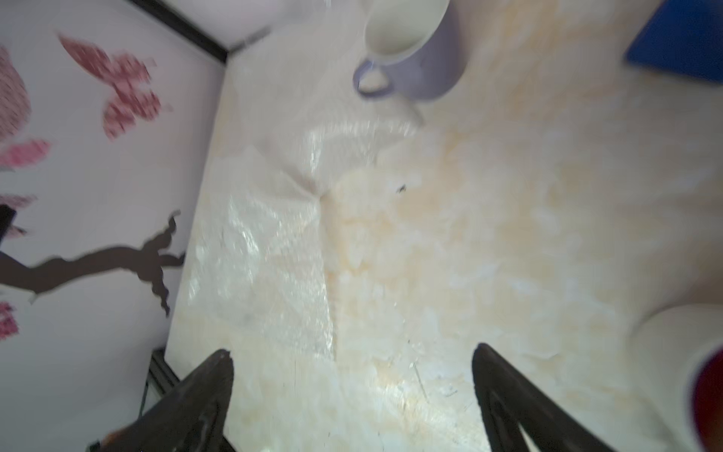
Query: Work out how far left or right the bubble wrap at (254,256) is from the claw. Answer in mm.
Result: 181 mm left
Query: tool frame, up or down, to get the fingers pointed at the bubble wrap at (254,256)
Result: down
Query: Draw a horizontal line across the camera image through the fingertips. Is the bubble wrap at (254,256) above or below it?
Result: above
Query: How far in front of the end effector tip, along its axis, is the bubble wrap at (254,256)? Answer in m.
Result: 0.316 m
